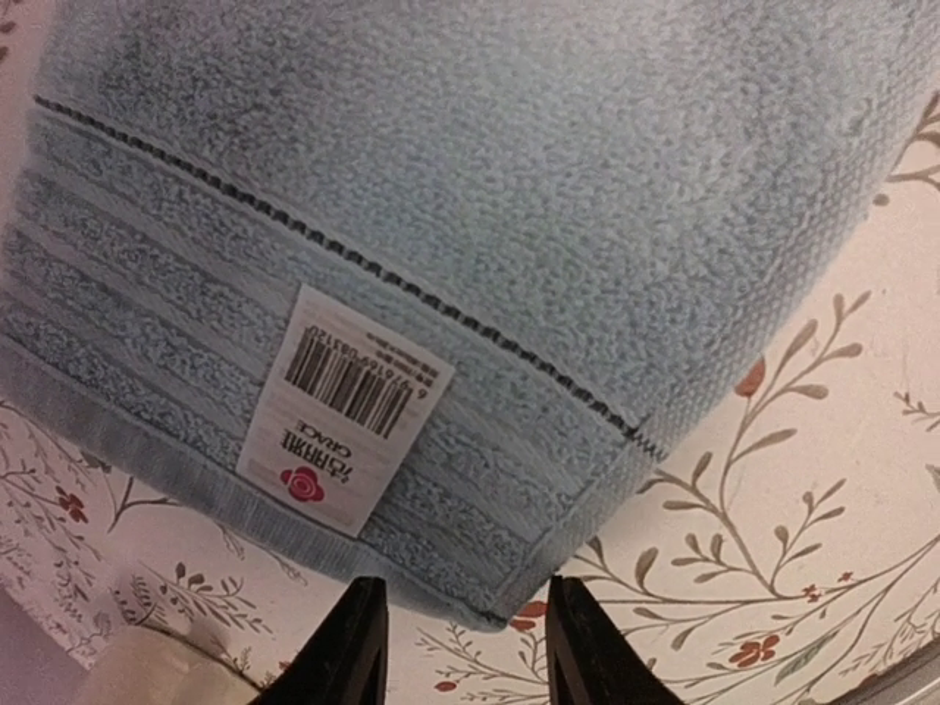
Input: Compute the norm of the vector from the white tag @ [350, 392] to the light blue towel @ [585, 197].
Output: 0.052 metres
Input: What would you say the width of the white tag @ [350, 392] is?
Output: 0.029 metres
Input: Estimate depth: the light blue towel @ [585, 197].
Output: 0.070 metres
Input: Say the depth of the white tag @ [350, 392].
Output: 0.088 metres
